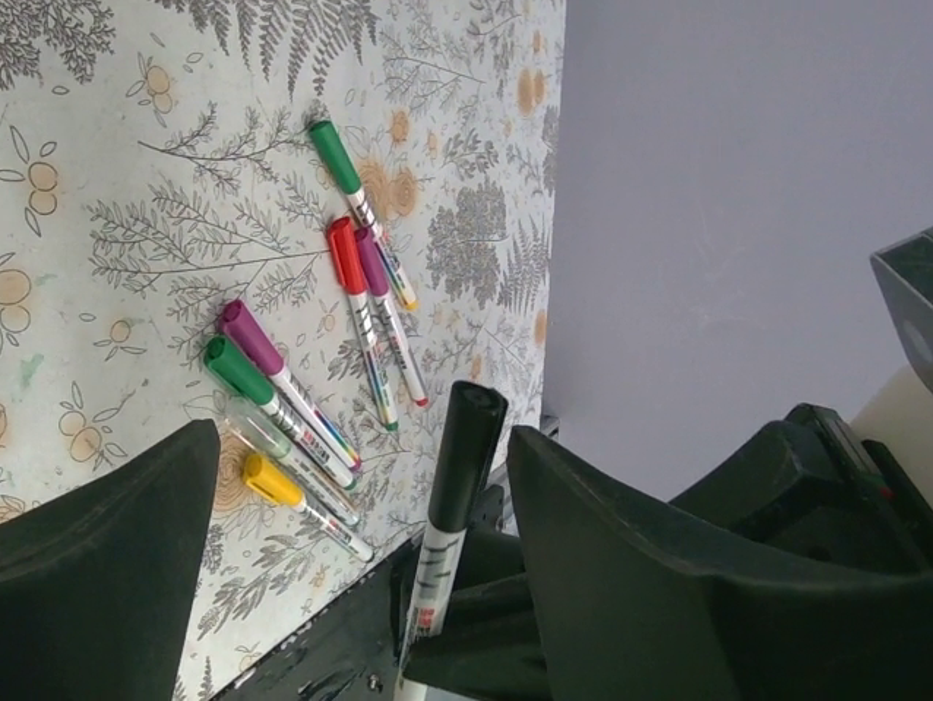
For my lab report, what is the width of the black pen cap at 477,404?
Something like 1.2 cm.
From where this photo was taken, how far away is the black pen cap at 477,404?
Around 13.4 cm.
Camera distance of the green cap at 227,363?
The green cap at 227,363 sits about 26.5 cm away.
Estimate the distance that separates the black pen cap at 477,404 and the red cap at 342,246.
I get 21.3 cm.
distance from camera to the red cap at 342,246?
The camera is 33.2 cm from the red cap at 342,246.
